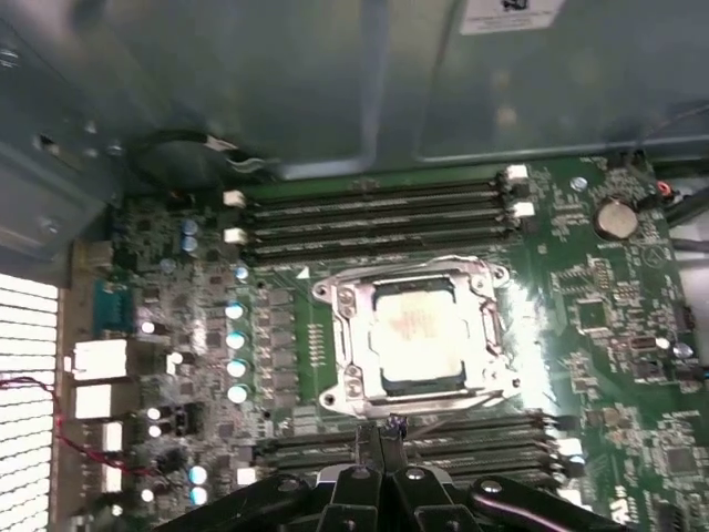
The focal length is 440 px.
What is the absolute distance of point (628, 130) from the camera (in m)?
0.229

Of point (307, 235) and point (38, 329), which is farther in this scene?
point (307, 235)

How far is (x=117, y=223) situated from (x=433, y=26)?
0.196 meters

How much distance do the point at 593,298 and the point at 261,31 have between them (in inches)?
8.07

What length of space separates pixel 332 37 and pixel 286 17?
0.69 inches

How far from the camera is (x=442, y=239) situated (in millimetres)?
238

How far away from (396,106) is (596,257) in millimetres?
139

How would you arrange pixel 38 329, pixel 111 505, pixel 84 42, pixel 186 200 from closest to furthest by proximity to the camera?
pixel 84 42 < pixel 38 329 < pixel 111 505 < pixel 186 200

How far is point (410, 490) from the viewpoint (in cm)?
10.2

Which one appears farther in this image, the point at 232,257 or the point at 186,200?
the point at 186,200

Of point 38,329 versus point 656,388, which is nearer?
point 38,329

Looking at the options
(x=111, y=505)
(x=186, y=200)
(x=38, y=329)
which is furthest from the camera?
(x=186, y=200)

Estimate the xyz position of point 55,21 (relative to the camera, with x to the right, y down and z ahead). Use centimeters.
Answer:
(-8.9, -7.5, 13.0)

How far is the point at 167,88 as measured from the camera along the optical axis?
165mm

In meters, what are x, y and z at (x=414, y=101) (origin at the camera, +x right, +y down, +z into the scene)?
(0.026, -0.073, 0.187)

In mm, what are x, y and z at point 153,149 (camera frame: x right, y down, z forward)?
(-90, -55, 196)

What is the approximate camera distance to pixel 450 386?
22.1 cm

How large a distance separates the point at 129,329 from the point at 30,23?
14.8 centimetres

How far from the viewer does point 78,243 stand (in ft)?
0.702

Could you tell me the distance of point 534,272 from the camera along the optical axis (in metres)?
0.237

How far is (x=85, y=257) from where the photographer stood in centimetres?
21.6

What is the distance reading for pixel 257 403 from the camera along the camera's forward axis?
22.5 centimetres

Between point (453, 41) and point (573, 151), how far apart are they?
0.425 ft
